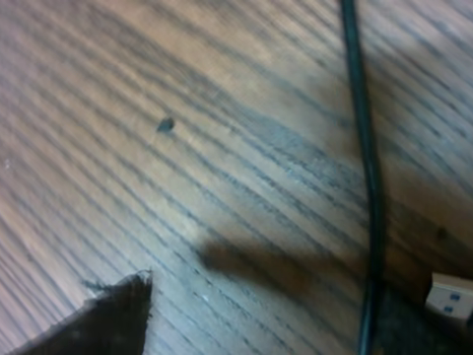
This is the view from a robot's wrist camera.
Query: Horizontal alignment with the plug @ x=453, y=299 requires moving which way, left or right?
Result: Right.
